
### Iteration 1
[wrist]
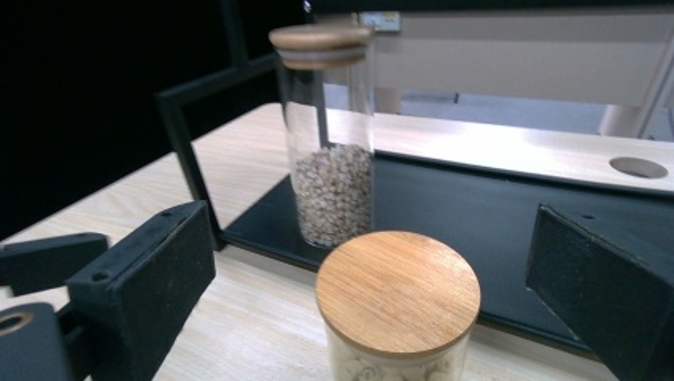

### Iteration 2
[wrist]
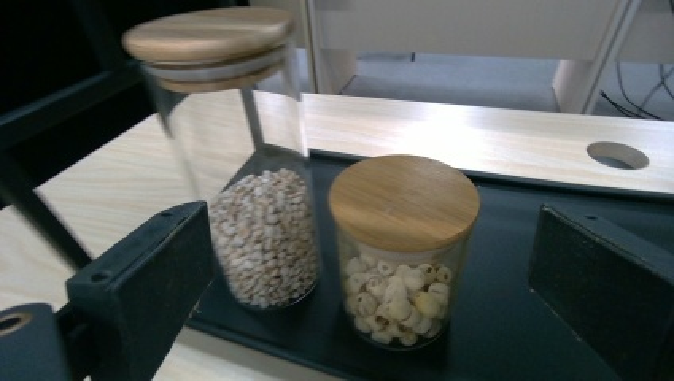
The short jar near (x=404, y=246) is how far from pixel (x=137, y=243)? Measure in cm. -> approx 11.7 centimetres
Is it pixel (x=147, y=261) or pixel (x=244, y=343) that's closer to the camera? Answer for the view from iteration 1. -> Pixel (x=147, y=261) is closer.
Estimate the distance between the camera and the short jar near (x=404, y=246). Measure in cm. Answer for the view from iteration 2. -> It's about 16.1 centimetres away.
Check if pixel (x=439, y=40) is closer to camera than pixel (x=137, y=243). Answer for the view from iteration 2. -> Nope
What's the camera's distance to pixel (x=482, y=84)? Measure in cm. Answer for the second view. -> 217.4 centimetres from the camera.
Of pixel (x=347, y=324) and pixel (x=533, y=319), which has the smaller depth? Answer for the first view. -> Closer: pixel (x=347, y=324)
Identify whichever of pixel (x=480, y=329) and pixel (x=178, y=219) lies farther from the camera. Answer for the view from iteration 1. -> Pixel (x=480, y=329) is the more distant one.
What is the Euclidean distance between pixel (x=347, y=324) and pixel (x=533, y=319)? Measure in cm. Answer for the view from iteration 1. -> Roughly 15.3 centimetres in a straight line.
